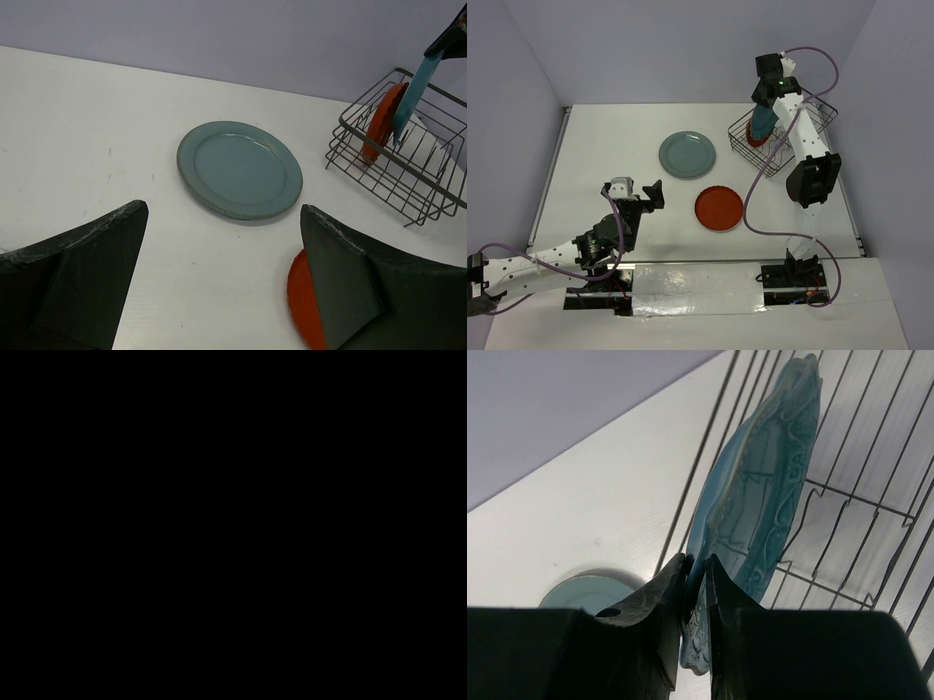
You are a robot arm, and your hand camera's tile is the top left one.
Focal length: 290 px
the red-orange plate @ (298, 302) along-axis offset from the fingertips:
2.7 centimeters
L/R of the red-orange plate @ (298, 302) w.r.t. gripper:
Right
